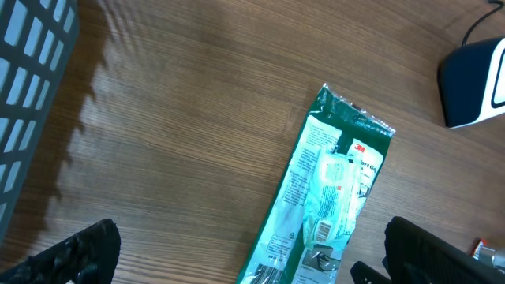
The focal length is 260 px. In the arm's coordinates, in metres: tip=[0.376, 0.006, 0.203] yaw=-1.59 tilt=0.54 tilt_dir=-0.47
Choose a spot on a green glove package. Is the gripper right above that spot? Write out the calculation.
Green glove package: at (316, 197)
Going straight down, the gripper lands at: (205, 174)
Gap right in the picture: about 0.127 m
Gap up in the picture: about -0.026 m
Picture right, in the arm's axes = (cos(yaw), sin(yaw)) = (cos(-1.59), sin(-1.59)) = (-0.019, -1.000)
Picture up, in the arm's axes = (-sin(yaw), cos(yaw)) = (1.000, -0.019)
Move = gap right * picture right + gap up * picture up = 0.127 * (-0.019, -1.000) + (-0.026) * (1.000, -0.019) = (-0.028, -0.127) m
Target = tip + move = (0.376, 0.006) + (-0.028, -0.127) = (0.348, -0.121) m
Distance to move = sqrt((-0.028)^2 + (-0.127)^2) = 0.130 m
Lined up (within 0.02 m)? 0.130 >= 0.02, so no
